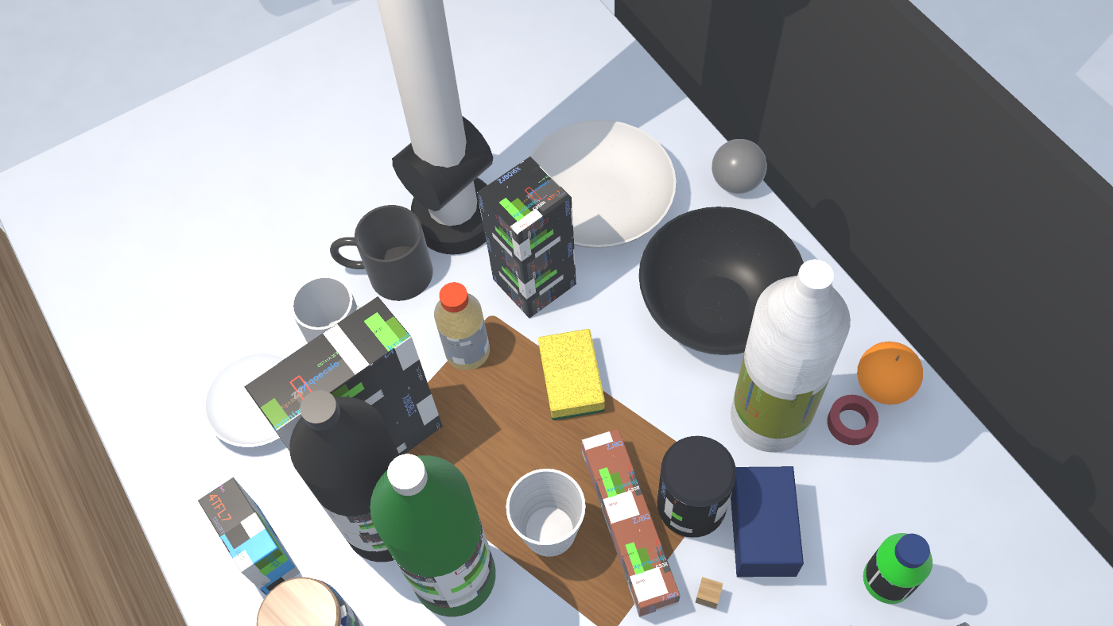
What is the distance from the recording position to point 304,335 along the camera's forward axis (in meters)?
1.222

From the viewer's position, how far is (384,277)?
1.272 metres

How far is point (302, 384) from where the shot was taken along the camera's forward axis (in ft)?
3.360

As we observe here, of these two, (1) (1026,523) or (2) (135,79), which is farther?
(2) (135,79)

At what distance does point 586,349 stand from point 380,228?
288mm

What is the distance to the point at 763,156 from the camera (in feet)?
4.370

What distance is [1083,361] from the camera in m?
1.271

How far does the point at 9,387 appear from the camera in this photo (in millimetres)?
1096

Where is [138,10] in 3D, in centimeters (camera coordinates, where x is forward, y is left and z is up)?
(253.5, 96.1, 69.6)

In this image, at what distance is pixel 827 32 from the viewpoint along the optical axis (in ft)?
4.551

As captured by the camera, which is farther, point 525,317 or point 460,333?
point 525,317

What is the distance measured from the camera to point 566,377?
48.36 inches

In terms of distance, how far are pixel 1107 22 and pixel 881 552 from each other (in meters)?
1.811

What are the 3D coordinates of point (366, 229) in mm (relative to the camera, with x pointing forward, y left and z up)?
(1287, 221, 97)

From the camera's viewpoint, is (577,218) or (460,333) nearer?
(460,333)

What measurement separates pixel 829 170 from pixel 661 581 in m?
0.705

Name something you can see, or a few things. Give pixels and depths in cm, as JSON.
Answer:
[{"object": "can", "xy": [696, 485], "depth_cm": 107.8}]

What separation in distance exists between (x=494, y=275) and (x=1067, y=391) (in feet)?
2.304
